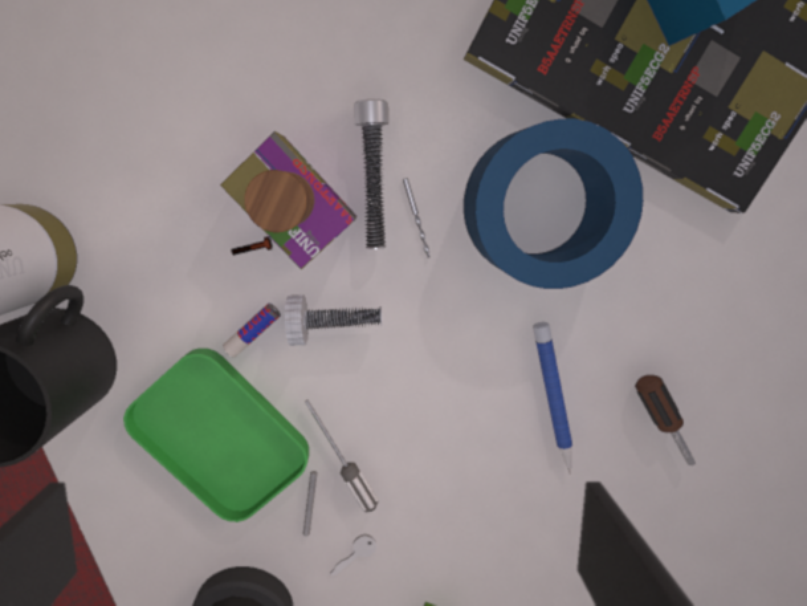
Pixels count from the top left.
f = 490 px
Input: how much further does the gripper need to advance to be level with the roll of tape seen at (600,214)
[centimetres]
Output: 26.3 centimetres.
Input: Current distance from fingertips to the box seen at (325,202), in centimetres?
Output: 25.8 centimetres.
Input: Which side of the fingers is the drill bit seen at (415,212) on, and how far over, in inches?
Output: 1.5 inches to the right.
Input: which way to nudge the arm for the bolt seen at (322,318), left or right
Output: Left.
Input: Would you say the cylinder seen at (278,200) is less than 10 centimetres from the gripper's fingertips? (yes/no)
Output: No.
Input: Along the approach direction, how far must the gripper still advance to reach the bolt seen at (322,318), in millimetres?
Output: 263 millimetres.
